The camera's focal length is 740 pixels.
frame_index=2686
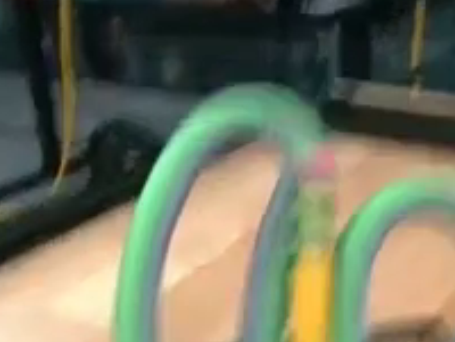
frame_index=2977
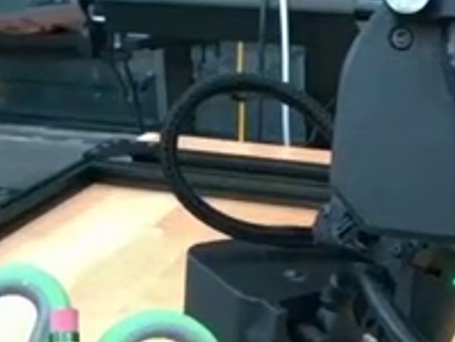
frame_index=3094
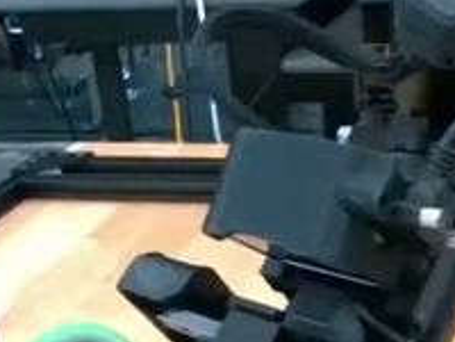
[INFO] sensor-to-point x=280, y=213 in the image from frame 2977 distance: 26.3 inches
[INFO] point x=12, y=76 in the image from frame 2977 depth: 151.4 inches
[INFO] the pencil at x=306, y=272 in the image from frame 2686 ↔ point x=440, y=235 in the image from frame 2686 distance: 13.9 inches
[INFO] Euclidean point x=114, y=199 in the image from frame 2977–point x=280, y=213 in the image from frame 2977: 6.3 inches
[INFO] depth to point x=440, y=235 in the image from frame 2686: 18.3 inches
